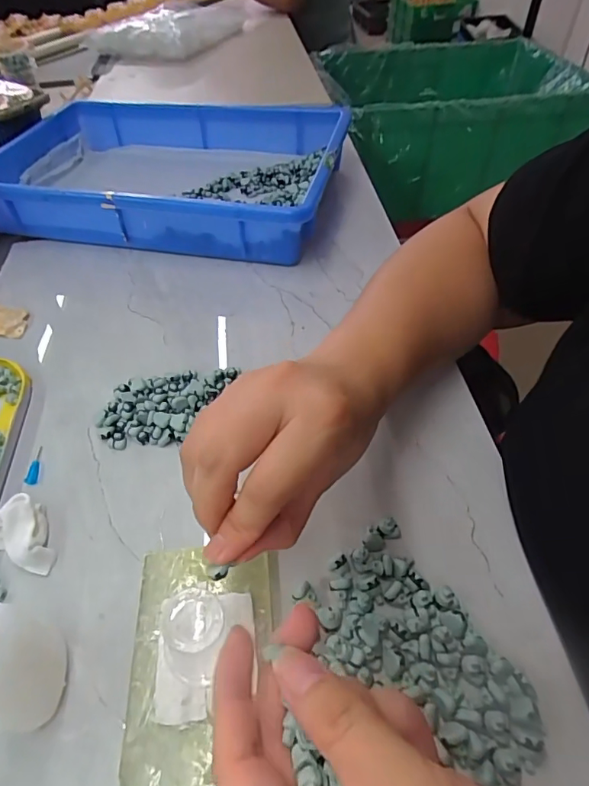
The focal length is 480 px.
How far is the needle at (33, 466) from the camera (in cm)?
31.8
